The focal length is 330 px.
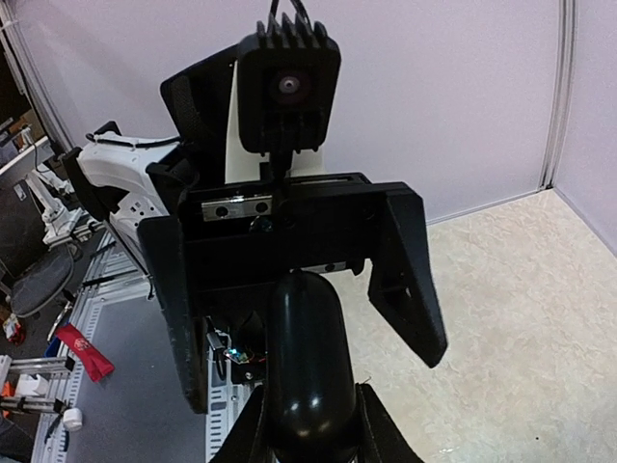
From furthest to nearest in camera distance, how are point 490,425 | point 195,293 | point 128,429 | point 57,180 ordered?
point 57,180, point 128,429, point 490,425, point 195,293

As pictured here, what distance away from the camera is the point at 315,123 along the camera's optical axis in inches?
5.18

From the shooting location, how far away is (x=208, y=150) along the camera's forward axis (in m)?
0.223

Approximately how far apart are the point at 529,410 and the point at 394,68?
584 mm

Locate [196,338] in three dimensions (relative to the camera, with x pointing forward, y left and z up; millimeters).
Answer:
(109, 41, -38)

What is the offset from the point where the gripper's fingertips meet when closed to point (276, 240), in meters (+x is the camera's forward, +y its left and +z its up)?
(0.068, 0.018, 0.048)

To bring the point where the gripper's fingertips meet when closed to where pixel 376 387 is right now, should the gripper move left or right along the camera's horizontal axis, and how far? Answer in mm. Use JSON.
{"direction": "right", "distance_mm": 99}

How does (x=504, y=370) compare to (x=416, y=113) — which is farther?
(x=416, y=113)

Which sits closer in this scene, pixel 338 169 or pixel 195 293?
pixel 195 293

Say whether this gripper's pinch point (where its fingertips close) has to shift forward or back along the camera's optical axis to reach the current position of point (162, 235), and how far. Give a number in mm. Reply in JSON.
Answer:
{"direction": "forward", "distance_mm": 34}

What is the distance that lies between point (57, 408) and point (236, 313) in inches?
26.58

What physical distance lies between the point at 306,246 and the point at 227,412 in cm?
43.5

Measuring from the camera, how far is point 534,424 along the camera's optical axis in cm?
33.3

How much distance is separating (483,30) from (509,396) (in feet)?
2.011

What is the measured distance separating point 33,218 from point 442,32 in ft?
7.336

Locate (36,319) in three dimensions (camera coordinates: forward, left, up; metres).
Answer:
(1.879, 2.135, -0.697)

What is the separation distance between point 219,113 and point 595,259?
0.708 m

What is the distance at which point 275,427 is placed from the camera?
0.233ft

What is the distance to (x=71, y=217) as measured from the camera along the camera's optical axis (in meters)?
1.034

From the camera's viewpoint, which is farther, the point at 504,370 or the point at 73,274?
the point at 73,274

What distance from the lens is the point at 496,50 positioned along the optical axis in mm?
489

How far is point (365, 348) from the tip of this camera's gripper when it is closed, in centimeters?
44.2

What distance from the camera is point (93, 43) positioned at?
399mm

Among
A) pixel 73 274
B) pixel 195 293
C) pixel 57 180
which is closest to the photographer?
pixel 195 293

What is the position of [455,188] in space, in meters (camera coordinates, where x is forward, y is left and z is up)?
(0.685, -0.326, 0.093)

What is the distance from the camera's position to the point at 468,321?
490 millimetres

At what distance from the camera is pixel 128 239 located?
2.101 ft
